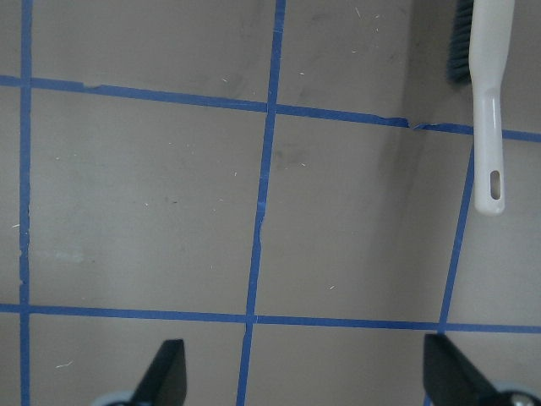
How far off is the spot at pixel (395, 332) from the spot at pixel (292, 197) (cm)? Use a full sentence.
The estimated distance from the spot at pixel (395, 332) to the spot at pixel (292, 197) is 21 centimeters.

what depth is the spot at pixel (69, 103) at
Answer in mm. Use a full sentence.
The range from the camera to the spot at pixel (69, 103) is 392 millimeters.

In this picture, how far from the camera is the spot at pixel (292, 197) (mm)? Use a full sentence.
Seen from the camera, the spot at pixel (292, 197) lies at a depth of 433 millimeters.

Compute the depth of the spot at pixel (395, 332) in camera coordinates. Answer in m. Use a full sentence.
From the lens, the spot at pixel (395, 332) is about 0.48 meters away.

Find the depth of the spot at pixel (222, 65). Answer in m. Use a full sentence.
The z-distance from the camera to the spot at pixel (222, 65) is 0.40 meters.

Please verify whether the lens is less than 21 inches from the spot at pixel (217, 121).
Yes.

